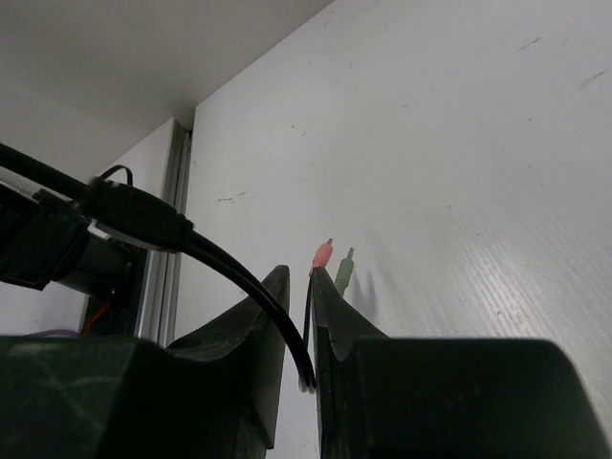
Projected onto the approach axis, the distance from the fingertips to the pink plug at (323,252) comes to 84 millimetres.
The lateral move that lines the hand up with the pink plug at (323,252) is 12 millimetres right.
